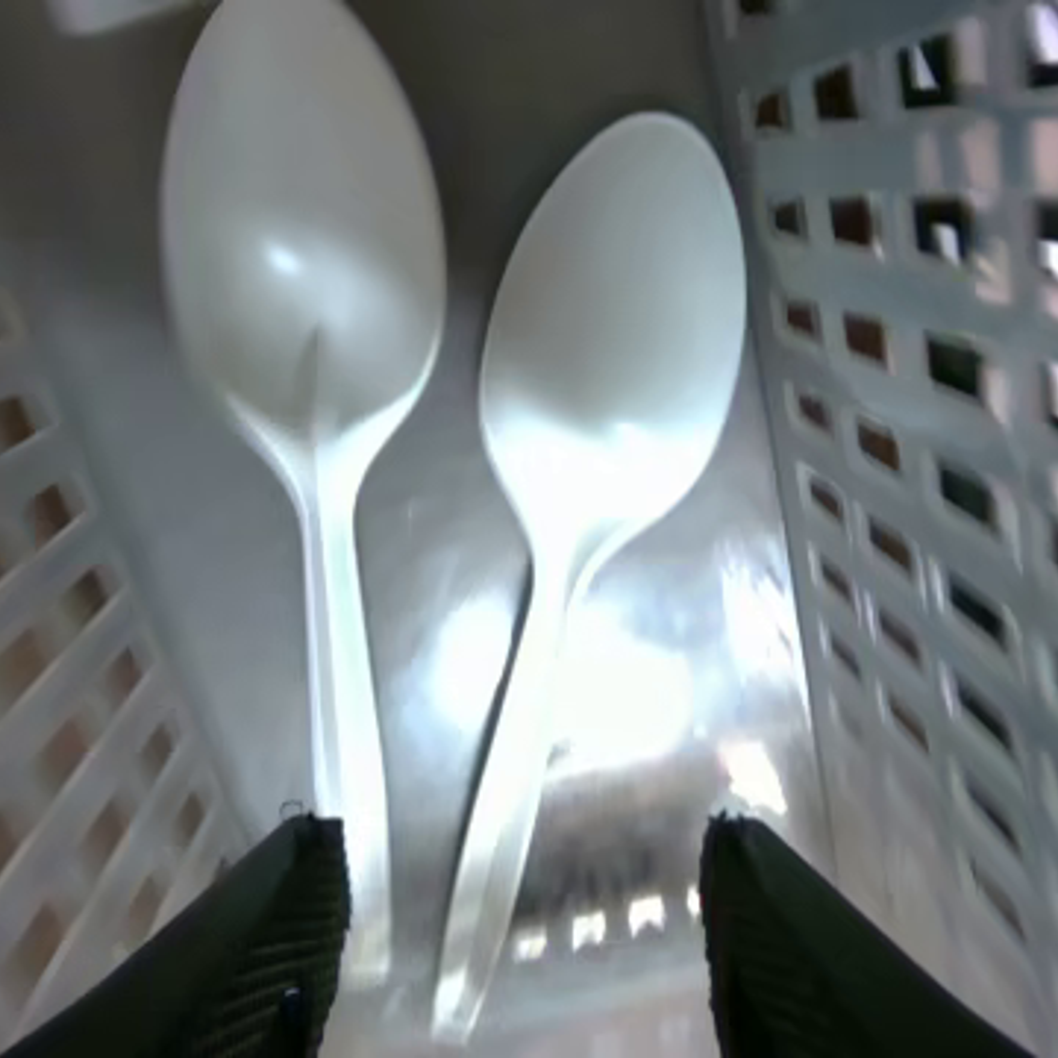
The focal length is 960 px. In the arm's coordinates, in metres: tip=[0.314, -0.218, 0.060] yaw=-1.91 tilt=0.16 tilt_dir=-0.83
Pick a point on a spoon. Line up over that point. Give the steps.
Spoon: pixel (618, 310)
Going straight down, the gripper lands at: (478, 604)
Error right in the image ≈ 0.021 m
Error up in the image ≈ 0.049 m
Image right, in the arm's axes = (cos(yaw), sin(yaw)) = (cos(-1.91), sin(-1.91)) = (-0.333, -0.943)
Image up, in the arm's axes = (-sin(yaw), cos(yaw)) = (0.943, -0.333)
Move = error right · image right + error up · image up = 0.021 · (-0.333, -0.943) + 0.049 · (0.943, -0.333) = (0.039, -0.036) m
New position = tip + move = (0.314, -0.218) + (0.039, -0.036) = (0.353, -0.254) m
Distance to move = √(0.039² + (-0.036)²) = 0.053 m
Lined up already (within 0.02 m)? 0.053 ≥ 0.02, so no
